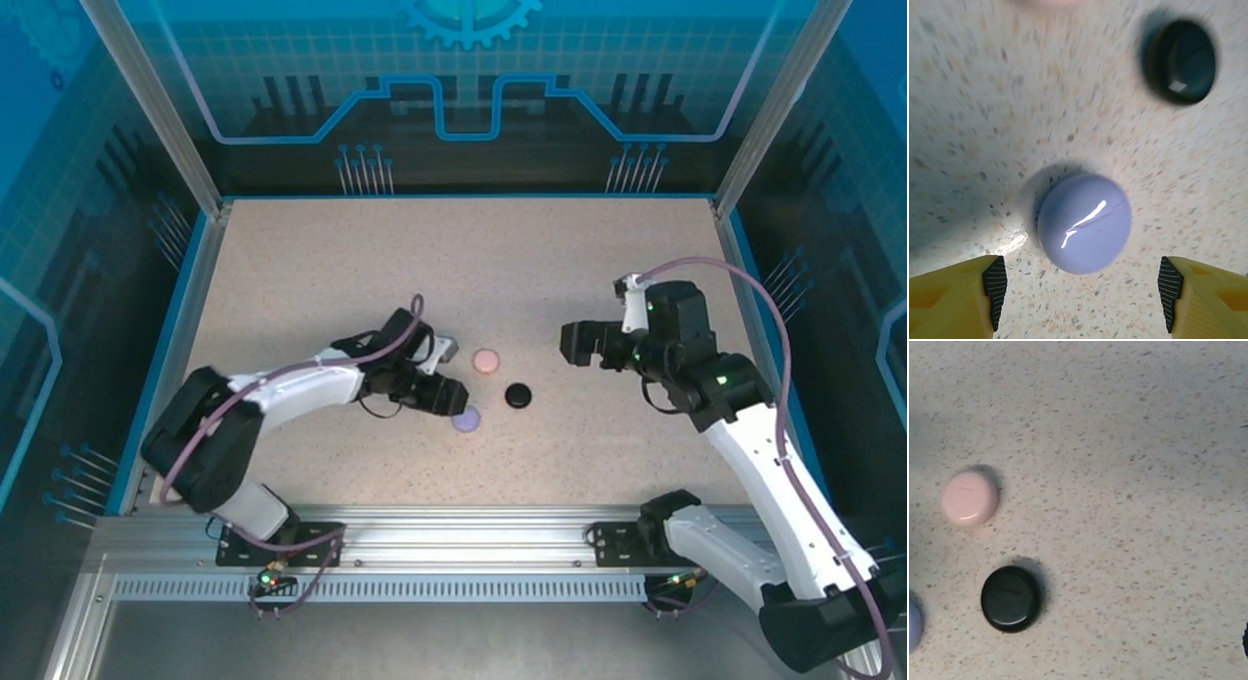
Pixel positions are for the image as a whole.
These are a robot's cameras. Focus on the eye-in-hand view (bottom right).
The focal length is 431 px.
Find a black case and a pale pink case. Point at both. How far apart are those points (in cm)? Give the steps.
Black case: pixel (1012, 598), depth ≈ 31.6 cm
Pale pink case: pixel (970, 497), depth ≈ 35.5 cm
Gap across the image ≈ 8.0 cm
Depth gap = 35.5 − 31.6 = 3.9 cm
Distance = √(gap across the image² + depth gap²) = √(8.0² + 3.9²) = 8.9 cm
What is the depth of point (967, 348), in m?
0.439
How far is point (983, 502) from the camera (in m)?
0.351
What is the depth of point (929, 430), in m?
0.418
